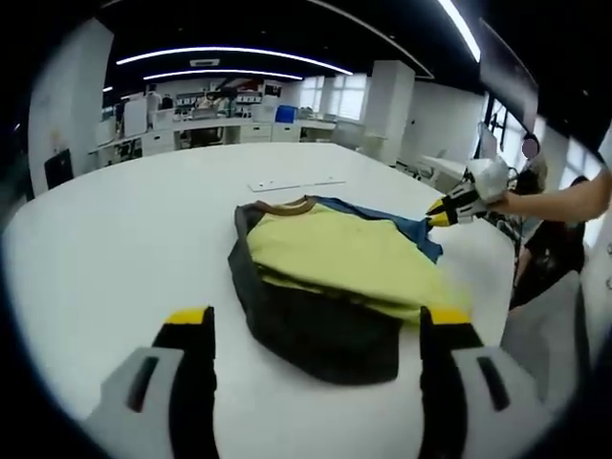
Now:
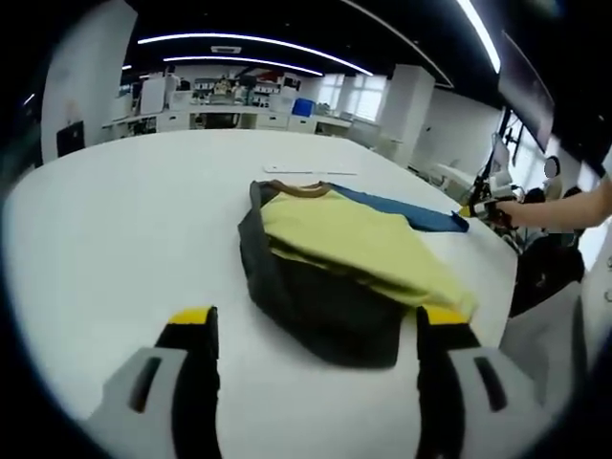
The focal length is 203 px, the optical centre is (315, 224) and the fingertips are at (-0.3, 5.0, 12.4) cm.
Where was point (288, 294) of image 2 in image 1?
[282, 319]
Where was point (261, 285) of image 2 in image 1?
[257, 318]
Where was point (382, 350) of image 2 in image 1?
[382, 364]
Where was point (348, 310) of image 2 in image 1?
[344, 332]
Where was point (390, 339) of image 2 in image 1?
[389, 352]
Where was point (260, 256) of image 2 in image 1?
[252, 288]
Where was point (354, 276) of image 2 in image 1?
[348, 297]
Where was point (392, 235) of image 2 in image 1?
[381, 247]
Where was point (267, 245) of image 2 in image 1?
[258, 274]
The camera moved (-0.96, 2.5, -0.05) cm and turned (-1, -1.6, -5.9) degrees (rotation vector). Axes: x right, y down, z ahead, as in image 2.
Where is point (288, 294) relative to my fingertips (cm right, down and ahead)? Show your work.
Same point in image 1: (282, 319)
Lens distortion: too large to triangulate
Depth ≈ 17.2 cm
Right of the camera ≈ -2.4 cm
Down from the camera ≈ 6.2 cm
From the fingertips = (right, down, depth) − fingertips = (-2.4, 6.2, 17.2) − (-0.3, 5.0, 12.4) = (-2.1, 1.2, 4.8) cm
Between the fingers? no
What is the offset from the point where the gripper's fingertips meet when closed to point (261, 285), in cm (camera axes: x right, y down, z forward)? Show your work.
Same point in image 1: (257, 318)
Lens distortion: too large to triangulate
Depth ≈ 17.1 cm
Right of the camera ≈ -4.8 cm
Down from the camera ≈ 5.5 cm
From the fingertips = (right, down, depth) − fingertips = (-4.8, 5.5, 17.1) − (-0.3, 5.0, 12.4) = (-4.5, 0.5, 4.7) cm
Between the fingers? no
